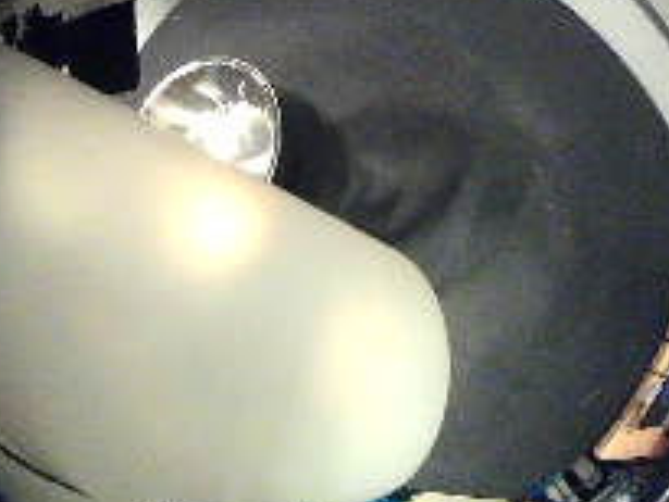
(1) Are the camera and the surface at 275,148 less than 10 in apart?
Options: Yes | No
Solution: Yes
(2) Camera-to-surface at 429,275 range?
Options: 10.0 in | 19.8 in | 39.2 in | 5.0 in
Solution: 10.0 in
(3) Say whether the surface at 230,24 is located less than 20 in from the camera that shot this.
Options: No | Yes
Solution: Yes
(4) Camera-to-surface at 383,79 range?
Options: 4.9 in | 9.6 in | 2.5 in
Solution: 9.6 in
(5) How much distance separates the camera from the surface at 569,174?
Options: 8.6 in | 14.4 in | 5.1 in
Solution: 8.6 in
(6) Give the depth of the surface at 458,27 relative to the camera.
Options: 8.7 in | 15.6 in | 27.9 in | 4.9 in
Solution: 8.7 in
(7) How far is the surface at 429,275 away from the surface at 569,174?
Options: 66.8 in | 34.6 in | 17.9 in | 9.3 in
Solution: 9.3 in
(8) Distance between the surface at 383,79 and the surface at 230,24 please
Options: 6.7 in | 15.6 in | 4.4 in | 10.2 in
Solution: 10.2 in
